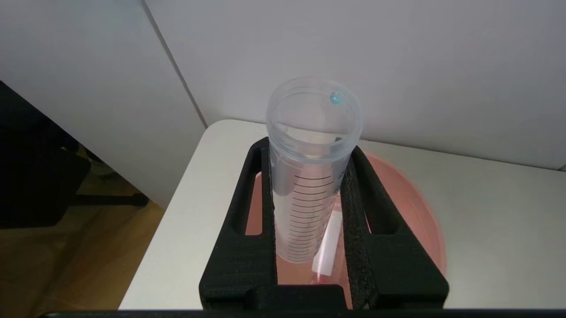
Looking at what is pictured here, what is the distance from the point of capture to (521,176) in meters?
0.29

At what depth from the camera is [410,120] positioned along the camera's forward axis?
0.28 metres

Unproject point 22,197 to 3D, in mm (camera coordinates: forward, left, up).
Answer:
(691, 631, -100)

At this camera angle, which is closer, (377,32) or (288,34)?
(377,32)

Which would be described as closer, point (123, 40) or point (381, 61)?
point (381, 61)

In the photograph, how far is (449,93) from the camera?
242 mm

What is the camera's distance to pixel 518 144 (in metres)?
0.27

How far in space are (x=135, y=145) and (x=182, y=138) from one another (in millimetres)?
131

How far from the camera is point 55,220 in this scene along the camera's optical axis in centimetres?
76.5

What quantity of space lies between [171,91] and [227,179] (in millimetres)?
127

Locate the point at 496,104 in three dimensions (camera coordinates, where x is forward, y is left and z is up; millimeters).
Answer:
(239, -184, 44)

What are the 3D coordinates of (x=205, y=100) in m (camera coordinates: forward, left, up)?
(0.342, 0.089, 0.068)

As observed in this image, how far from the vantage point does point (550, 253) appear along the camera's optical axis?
0.25m

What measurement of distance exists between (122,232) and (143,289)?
96.3cm

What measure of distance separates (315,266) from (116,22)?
28.3cm

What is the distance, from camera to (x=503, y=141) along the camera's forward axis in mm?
273

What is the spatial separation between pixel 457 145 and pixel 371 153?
86mm

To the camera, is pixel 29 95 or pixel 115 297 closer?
pixel 29 95

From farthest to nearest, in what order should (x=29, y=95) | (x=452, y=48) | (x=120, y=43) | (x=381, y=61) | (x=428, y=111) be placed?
(x=29, y=95) → (x=120, y=43) → (x=428, y=111) → (x=381, y=61) → (x=452, y=48)

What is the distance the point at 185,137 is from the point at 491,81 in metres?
0.38

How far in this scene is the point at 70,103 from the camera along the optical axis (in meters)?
0.44

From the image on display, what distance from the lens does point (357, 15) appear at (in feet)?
0.67

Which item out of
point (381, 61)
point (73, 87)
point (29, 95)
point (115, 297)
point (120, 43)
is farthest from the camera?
point (115, 297)
